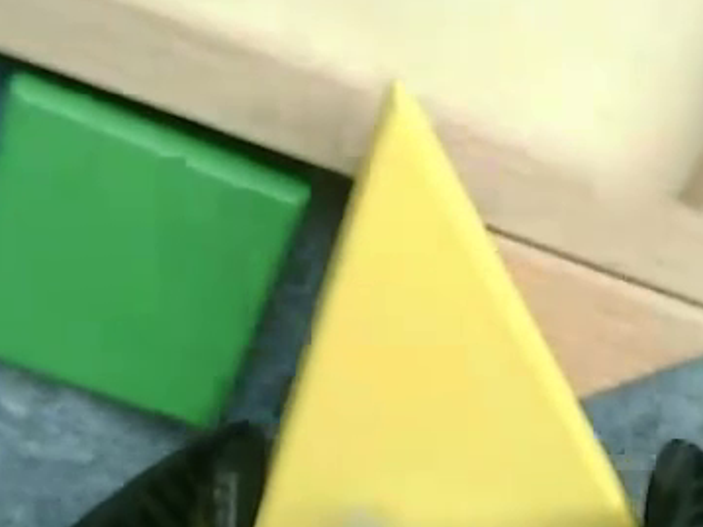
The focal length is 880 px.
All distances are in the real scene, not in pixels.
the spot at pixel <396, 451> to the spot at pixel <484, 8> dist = 2 inches
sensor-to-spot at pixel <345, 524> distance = 4 inches
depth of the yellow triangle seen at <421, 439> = 4 inches
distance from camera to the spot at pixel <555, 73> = 4 inches
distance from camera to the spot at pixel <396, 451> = 4 inches
